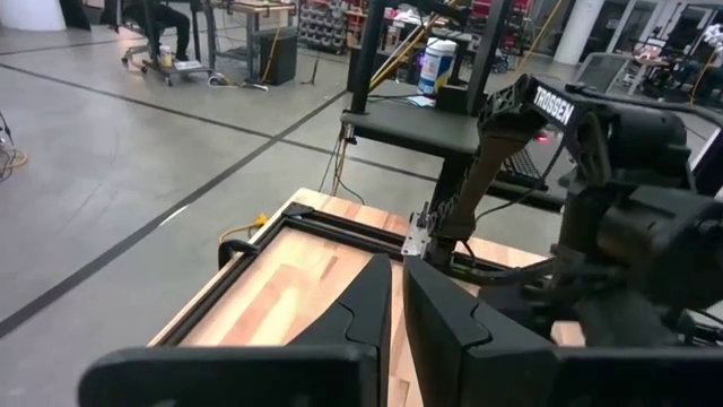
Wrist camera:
[request] What's the camera's distance to pixel [137, 195]? I need it in metres.
[reply] Around 2.27 m.
[request] what is distance of pixel [305, 192] to the camera
I need it in metres.
[reply] About 1.01 m.
[request] Would pixel [111, 51] be farther from the viewpoint than pixel [72, 100]? True or false?
[reply] True.
[request] Which one's nearer, pixel [68, 41] or pixel [374, 113]?
[reply] Pixel [374, 113] is the nearer one.
[request] Could you check if pixel [48, 94] is closer to the camera than 6 m? True or false?
[reply] True.
[request] Pixel [68, 41] is how far from pixel [374, 113]? I need it in metres.
[reply] My estimate is 5.61 m.
